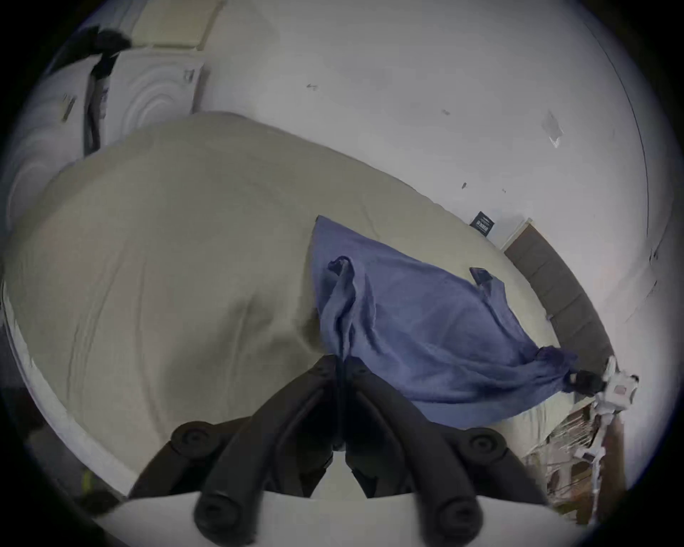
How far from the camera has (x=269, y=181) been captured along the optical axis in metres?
0.367

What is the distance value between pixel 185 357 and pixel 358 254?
0.255 m

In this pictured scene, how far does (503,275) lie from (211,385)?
3.426 ft

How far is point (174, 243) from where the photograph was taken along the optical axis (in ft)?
0.624

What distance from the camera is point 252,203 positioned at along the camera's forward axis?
11.75 inches

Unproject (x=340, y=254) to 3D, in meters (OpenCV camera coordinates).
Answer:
(-0.003, -0.029, 0.288)

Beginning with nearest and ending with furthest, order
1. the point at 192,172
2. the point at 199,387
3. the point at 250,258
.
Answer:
the point at 199,387, the point at 250,258, the point at 192,172

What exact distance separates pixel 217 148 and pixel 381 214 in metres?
0.463

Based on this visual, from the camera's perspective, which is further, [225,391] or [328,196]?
[328,196]

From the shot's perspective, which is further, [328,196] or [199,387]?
[328,196]

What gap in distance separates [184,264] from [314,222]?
0.213m

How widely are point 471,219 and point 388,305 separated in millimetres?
1224

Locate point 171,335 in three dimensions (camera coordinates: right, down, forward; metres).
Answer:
(-0.154, 0.056, 0.134)

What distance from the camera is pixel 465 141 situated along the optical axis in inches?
31.37

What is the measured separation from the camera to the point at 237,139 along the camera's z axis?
0.475 meters

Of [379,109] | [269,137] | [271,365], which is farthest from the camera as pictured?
[379,109]

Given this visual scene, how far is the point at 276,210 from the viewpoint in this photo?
0.311m

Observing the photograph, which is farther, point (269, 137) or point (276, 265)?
point (269, 137)

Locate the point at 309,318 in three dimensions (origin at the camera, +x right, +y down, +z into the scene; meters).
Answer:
(-0.036, 0.048, 0.214)

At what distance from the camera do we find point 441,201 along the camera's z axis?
1.059 m

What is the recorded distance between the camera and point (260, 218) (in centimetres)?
28.3

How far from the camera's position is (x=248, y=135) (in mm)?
539

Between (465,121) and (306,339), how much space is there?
1.210 meters
